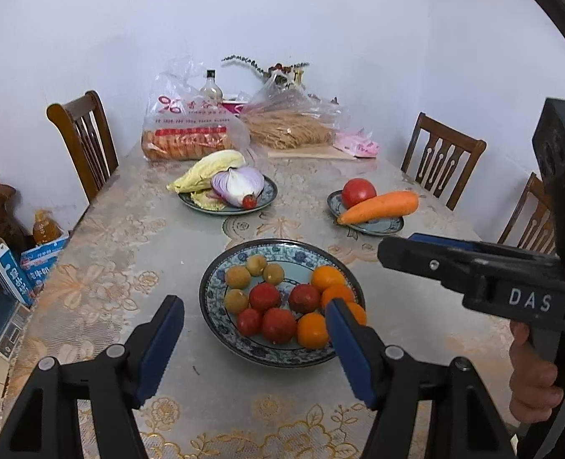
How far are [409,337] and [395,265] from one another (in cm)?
17.5

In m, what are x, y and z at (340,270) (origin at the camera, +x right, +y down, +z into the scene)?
(0.071, 0.049, 0.302)

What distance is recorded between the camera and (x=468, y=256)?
0.093 m

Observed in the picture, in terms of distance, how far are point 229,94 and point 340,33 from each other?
2.226ft

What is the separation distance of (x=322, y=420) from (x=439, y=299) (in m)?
0.237

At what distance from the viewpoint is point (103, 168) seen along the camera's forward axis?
781 mm

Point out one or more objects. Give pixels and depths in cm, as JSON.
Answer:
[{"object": "fruit plate", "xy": [218, 324], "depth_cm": 22.2}]

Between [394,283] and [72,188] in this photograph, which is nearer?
[394,283]

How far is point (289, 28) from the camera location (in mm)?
936

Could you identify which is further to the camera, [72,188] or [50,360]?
[72,188]

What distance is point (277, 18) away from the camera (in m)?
0.890

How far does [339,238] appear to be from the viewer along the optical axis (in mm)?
388

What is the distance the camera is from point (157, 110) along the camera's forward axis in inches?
20.82

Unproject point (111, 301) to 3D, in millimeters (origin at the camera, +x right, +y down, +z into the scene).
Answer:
(-187, 80, 228)

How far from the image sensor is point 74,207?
108.4 centimetres

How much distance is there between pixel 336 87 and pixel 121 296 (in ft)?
4.377

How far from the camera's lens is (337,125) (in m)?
0.761

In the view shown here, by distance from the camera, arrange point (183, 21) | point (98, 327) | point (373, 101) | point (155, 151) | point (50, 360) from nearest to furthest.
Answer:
point (50, 360) → point (98, 327) → point (155, 151) → point (183, 21) → point (373, 101)
